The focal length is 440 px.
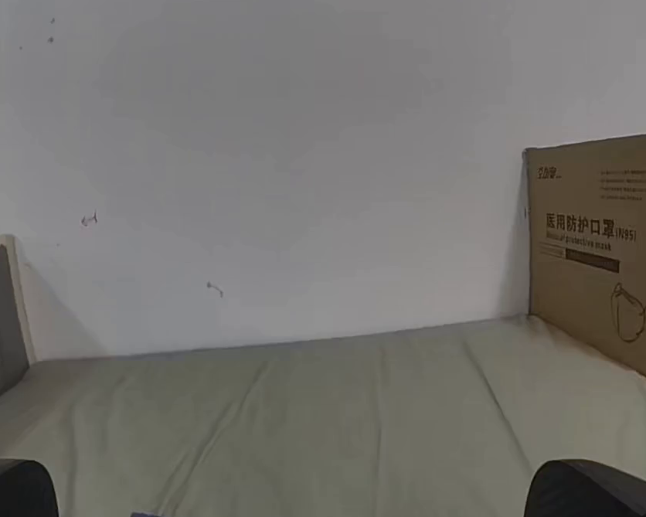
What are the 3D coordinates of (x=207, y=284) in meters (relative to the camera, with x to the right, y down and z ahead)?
(-0.310, 0.069, 1.153)

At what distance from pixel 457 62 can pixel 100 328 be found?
1268 mm

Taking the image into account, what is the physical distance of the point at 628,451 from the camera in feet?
1.71

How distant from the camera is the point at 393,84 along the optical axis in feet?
3.72

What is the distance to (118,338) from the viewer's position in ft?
3.75

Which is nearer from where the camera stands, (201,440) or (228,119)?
(201,440)

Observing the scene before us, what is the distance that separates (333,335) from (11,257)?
37.36 inches

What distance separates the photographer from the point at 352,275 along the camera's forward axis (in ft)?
3.93

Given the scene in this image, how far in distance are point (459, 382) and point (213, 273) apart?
0.68m

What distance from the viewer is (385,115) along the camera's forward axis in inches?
45.07

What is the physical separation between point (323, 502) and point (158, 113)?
999 mm

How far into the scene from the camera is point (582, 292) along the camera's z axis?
1001 millimetres

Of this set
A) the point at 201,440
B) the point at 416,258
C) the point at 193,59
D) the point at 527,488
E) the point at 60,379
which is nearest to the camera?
the point at 527,488

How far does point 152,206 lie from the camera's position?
110.7cm

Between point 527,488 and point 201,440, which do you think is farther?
point 201,440

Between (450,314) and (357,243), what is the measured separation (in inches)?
13.77

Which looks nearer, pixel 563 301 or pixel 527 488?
pixel 527 488

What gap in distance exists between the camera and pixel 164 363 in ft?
3.48

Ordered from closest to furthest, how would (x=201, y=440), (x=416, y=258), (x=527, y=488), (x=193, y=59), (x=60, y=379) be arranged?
1. (x=527, y=488)
2. (x=201, y=440)
3. (x=60, y=379)
4. (x=193, y=59)
5. (x=416, y=258)

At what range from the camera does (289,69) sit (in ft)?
3.60

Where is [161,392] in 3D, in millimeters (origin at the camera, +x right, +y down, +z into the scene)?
(-350, 292, 885)

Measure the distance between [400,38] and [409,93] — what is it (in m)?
0.16

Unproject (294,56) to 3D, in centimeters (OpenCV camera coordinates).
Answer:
(-6.9, -54.0, 109.1)
